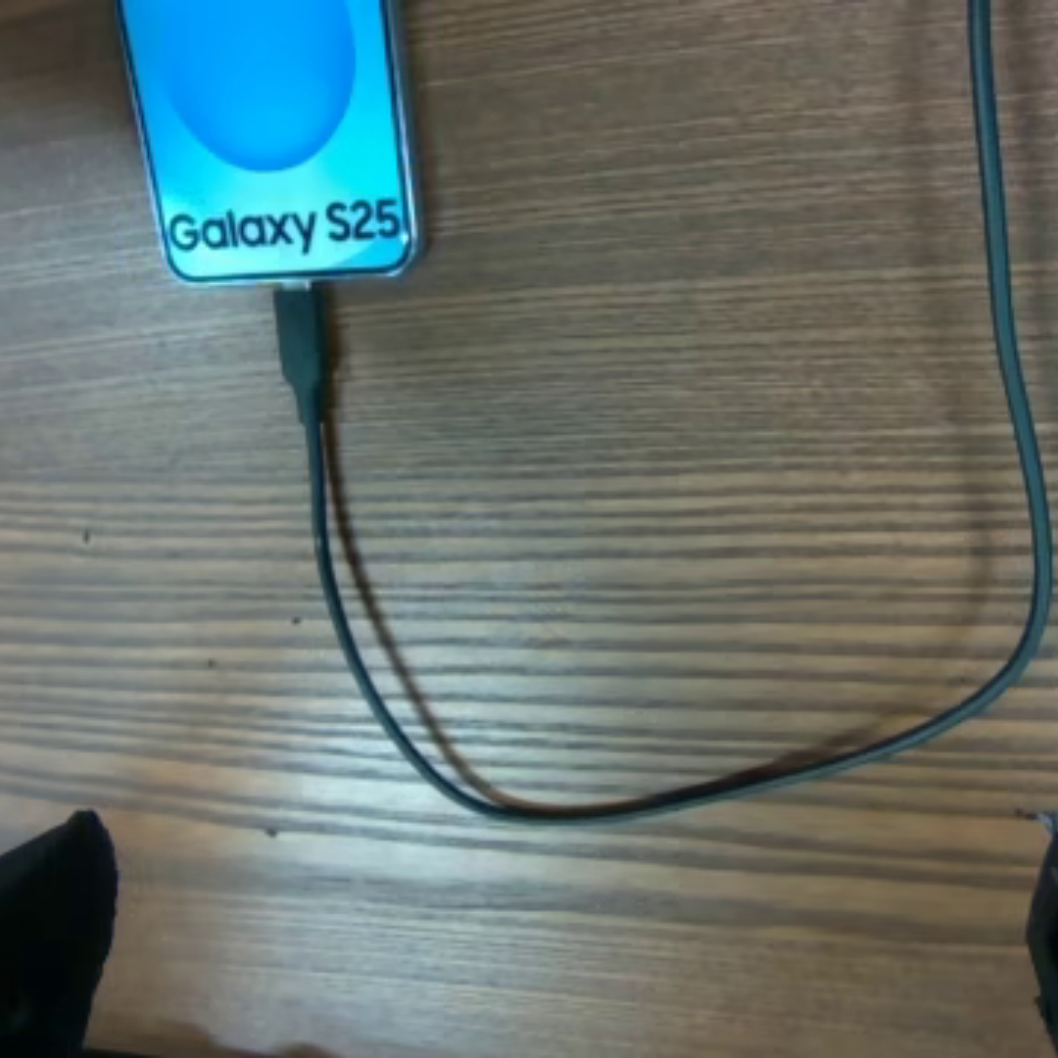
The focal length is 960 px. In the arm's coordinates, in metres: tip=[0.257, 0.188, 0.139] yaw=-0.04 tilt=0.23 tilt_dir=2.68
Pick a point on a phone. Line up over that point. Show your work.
Phone: at (268, 74)
Where the gripper would land: (708, 473)
Gap right in the image ≈ -0.105 m
Gap up in the image ≈ 0.091 m
Image right, in the arm's axes = (cos(yaw), sin(yaw)) = (cos(-0.04), sin(-0.04)) = (0.999, -0.040)
Image up, in the arm's axes = (-sin(yaw), cos(yaw)) = (0.040, 0.999)
Move = gap right × image right + gap up × image up = -0.105 × (0.999, -0.040) + 0.091 × (0.040, 0.999) = (-0.101, 0.095) m
Target = tip + move = (0.257, 0.188) + (-0.101, 0.095) = (0.156, 0.283) m
Length of the move = √((-0.101)² + 0.095²) = 0.139 m
Lined up before the move (within 0.02 m)? 0.139 ≥ 0.02, so no
